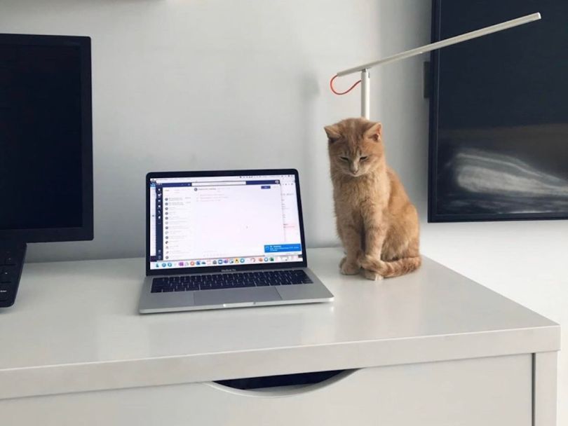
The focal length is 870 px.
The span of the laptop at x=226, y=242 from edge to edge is 1 foot.
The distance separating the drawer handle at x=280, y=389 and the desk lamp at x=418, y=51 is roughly 2 feet.
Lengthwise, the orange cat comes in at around 1 foot.
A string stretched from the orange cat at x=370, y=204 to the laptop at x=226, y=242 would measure 1 foot.
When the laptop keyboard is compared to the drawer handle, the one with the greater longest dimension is the laptop keyboard.
